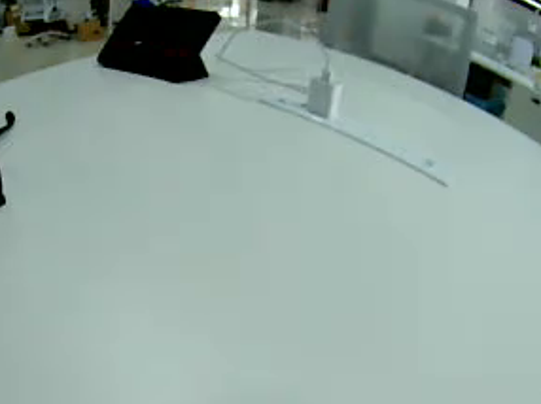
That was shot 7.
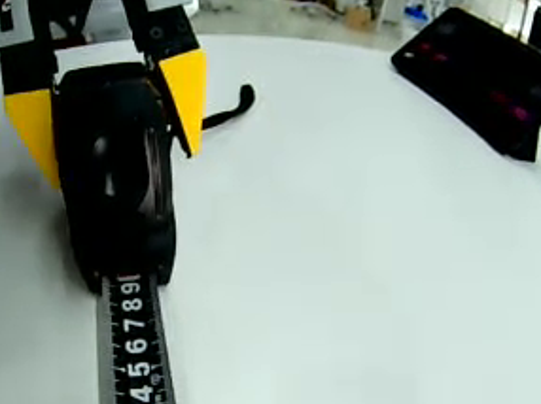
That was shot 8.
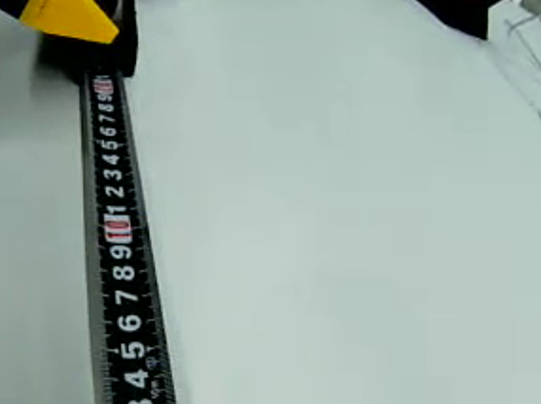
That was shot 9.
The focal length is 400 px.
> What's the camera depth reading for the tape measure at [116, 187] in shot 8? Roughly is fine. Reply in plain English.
Close to 6 inches.
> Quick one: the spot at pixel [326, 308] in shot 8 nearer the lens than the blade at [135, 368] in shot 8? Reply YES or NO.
NO.
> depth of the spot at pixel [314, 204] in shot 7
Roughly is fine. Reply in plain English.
Roughly 14 inches from the viewpoint.
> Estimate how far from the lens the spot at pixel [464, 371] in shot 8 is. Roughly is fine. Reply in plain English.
6 inches, roughly.
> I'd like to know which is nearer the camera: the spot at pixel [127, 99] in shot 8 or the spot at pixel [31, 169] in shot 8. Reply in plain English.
That's the spot at pixel [127, 99] in shot 8.
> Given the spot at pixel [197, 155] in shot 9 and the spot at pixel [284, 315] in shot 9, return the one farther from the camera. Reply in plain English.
The spot at pixel [197, 155] in shot 9 sits farther back.
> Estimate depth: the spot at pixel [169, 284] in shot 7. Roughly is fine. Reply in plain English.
Maybe 10 inches.
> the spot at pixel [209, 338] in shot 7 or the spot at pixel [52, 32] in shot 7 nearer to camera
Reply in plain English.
The spot at pixel [209, 338] in shot 7 is nearer.
